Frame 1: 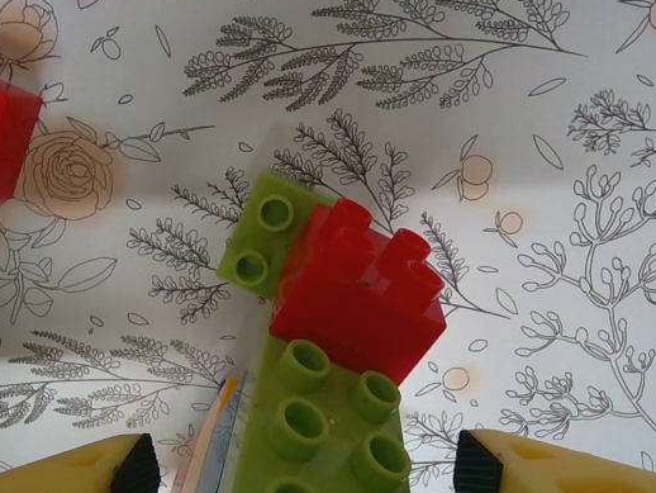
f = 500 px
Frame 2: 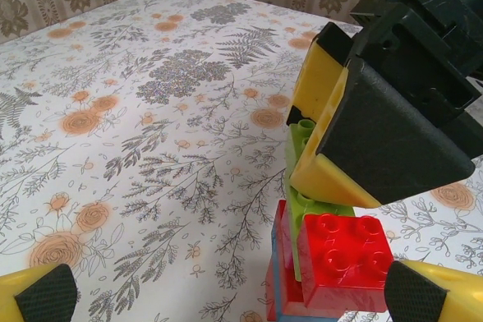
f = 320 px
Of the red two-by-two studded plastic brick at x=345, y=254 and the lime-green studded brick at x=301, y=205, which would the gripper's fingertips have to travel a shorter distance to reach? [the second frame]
red two-by-two studded plastic brick
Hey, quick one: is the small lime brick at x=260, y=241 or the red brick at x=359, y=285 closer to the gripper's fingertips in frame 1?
red brick
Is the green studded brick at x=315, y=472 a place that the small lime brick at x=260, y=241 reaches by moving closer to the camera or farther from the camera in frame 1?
closer
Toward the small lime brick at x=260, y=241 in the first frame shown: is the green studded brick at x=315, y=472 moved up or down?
up
